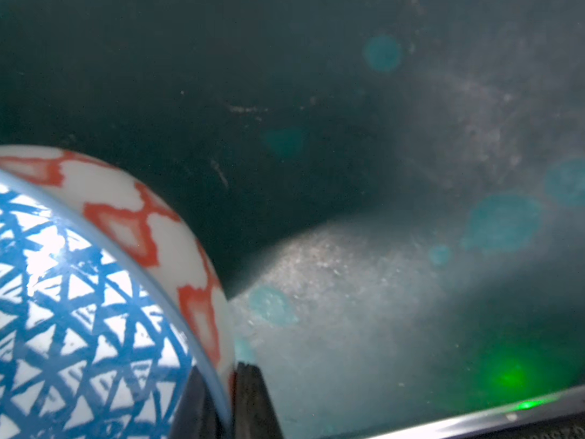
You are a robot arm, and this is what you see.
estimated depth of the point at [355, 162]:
113 millimetres
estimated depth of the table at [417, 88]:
103 millimetres
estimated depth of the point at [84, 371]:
121 millimetres
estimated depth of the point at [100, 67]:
105 millimetres
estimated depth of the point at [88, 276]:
116 millimetres
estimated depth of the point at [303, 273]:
135 millimetres
